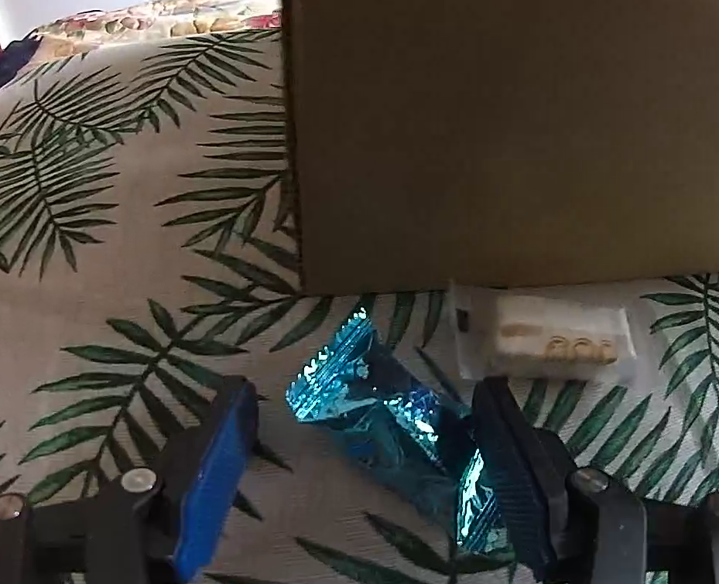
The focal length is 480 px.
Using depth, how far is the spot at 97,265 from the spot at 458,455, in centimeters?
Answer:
13.2 centimeters
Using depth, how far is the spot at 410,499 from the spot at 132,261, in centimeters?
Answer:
11.7 centimeters
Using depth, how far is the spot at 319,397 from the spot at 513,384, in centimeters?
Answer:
5.8 centimeters
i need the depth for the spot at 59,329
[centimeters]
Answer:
13.3 centimeters
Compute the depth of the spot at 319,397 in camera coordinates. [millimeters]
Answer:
109 millimeters
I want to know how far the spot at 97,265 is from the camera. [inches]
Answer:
5.9 inches
